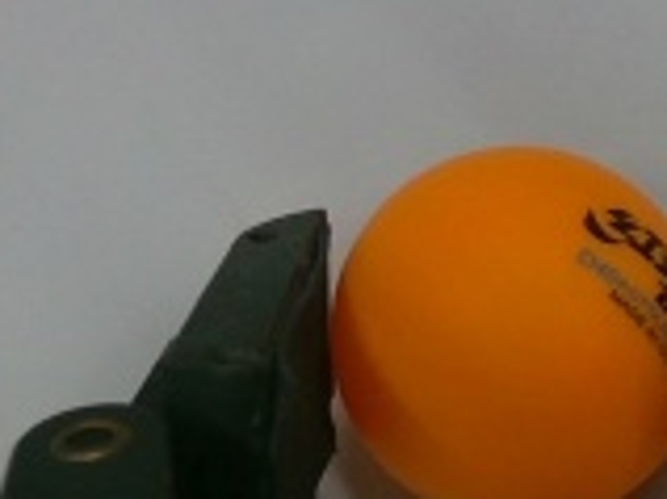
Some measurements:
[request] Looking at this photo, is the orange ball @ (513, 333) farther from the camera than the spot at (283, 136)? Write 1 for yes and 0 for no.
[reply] 0
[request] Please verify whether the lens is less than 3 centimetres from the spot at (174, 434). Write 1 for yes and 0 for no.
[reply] 0
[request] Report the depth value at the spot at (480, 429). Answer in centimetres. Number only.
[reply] 7.5
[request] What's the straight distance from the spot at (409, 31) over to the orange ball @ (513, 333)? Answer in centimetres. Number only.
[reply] 7.8
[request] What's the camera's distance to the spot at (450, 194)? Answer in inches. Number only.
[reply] 3.1
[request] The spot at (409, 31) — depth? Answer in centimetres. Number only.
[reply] 13.8
